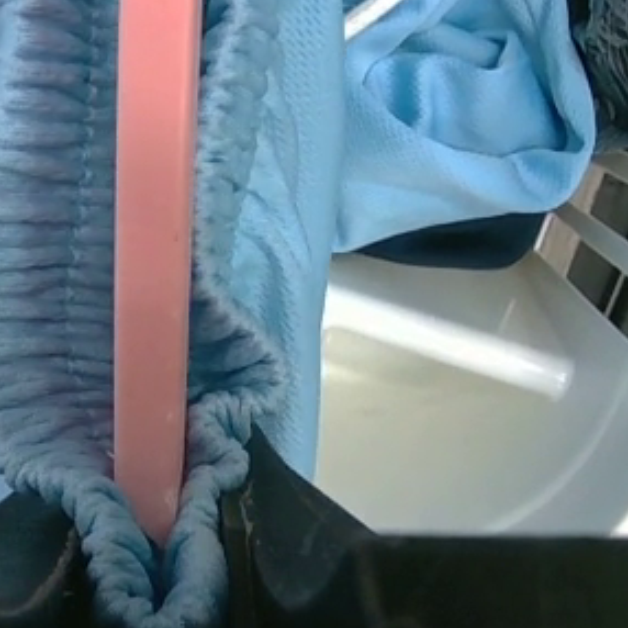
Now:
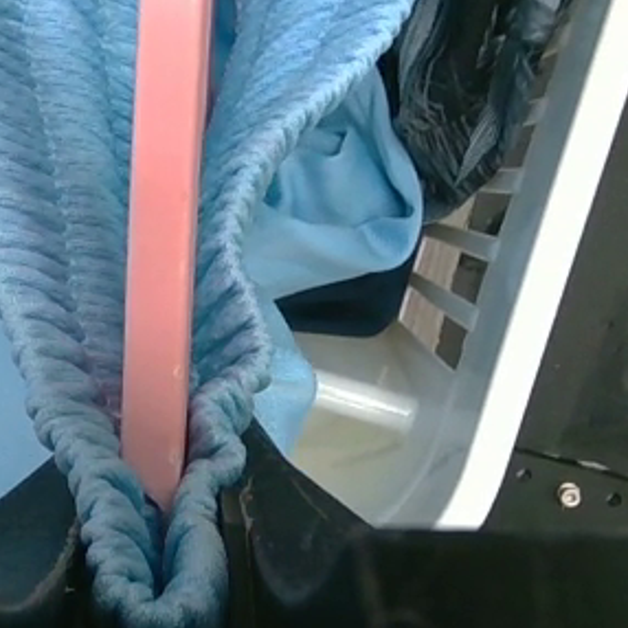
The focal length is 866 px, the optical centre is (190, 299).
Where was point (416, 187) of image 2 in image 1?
[589, 114]
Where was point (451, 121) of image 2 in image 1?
out of view
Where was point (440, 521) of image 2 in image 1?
[616, 528]
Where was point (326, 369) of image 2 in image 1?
[464, 322]
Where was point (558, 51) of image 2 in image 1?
out of view
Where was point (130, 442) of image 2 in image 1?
moved
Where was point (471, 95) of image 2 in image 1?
out of view
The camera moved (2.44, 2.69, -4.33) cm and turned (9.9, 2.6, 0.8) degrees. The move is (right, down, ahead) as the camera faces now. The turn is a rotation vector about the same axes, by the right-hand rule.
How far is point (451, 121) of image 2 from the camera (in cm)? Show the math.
Match in image 1: out of view, so can't triangulate
Depth ≈ 27.6 cm
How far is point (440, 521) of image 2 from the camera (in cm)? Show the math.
Match in image 1: (616, 528)
Lens distortion: small
Corrected for the turn = (616, 528) rotated by (-9.9, -2.6, -0.8) degrees = (597, 684)
Shift in y = 684 - 521 = 163 px
Pixels from centre = 684 - 299 = 385 px
Depth = (focal length * move down - pixels from centre * move ahead) / shift = (866 * 2.69 - 385 * (-4.33)) / 163 = (2329.54 - (-1667.05)) / 163 = 3996.59 / 163 = 24.5 cm
